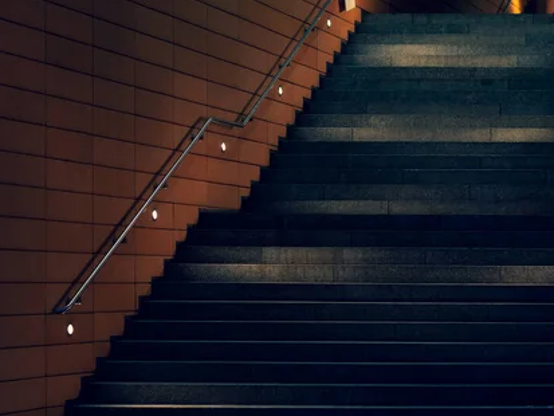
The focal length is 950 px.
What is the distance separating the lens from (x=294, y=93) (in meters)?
8.94

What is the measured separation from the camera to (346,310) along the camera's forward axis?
660 cm

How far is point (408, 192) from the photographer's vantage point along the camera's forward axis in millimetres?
7613

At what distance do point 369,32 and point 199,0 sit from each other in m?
3.13

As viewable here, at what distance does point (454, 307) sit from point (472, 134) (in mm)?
2299

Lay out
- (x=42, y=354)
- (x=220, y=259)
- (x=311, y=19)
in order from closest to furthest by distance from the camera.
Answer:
(x=42, y=354), (x=220, y=259), (x=311, y=19)

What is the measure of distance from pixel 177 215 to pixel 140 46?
1.33 metres

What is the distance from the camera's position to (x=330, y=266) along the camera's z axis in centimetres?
697

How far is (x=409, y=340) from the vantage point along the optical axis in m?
6.42

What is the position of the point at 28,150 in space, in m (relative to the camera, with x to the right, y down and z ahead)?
(-1.57, -0.36, 6.03)

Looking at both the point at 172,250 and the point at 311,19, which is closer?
the point at 172,250

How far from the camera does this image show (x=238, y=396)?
6.03m

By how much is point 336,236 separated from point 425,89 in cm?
241

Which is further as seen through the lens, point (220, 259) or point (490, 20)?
point (490, 20)

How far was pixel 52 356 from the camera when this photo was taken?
20.2 ft

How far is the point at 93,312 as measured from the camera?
652 cm

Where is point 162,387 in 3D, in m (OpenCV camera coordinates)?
(-0.73, 1.15, 6.12)

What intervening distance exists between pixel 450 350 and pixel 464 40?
178 inches

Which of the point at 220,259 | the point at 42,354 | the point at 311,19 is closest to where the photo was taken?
the point at 42,354

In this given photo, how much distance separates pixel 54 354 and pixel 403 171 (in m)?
3.21

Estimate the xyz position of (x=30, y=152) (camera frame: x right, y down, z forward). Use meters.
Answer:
(-1.56, -0.35, 6.03)

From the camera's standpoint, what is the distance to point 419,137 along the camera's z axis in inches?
331

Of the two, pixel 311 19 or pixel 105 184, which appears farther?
pixel 311 19
